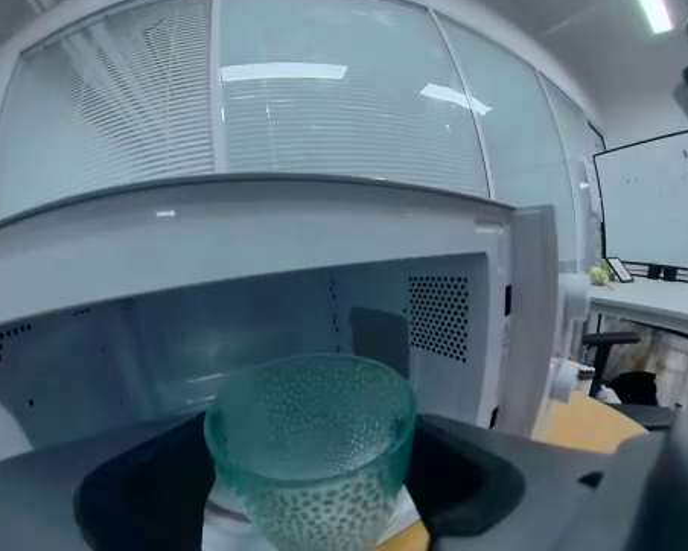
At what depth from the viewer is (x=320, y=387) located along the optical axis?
0.322 feet

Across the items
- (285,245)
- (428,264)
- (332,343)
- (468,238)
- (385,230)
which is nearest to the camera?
(285,245)

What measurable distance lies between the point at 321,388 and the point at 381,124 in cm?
92.5

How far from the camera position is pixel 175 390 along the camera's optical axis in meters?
0.245

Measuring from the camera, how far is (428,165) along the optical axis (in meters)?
0.852

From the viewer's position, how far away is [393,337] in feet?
0.788

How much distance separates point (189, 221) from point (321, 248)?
4.3 cm

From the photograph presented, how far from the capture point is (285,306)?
34.3 centimetres

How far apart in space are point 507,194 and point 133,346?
1435 mm

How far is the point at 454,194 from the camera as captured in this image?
0.115m

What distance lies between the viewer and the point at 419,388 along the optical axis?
0.204m

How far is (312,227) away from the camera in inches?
3.04

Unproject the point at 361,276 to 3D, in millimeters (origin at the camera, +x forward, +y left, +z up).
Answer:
(289, -22, -1)

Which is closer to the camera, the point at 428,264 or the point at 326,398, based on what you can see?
the point at 326,398

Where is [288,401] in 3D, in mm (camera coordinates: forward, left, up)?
(95, 25, -59)

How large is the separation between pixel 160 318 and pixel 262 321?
0.494 ft

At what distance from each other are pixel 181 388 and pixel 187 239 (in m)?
0.318

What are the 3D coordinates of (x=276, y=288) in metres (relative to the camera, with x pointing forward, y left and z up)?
(0.337, 0.102, -0.019)

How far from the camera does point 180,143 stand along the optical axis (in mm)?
558

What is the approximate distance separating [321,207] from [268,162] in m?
0.700

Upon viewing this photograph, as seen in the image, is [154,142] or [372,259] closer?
[372,259]

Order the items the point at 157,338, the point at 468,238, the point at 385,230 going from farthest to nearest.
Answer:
the point at 157,338 → the point at 468,238 → the point at 385,230

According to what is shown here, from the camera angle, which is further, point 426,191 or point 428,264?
point 428,264
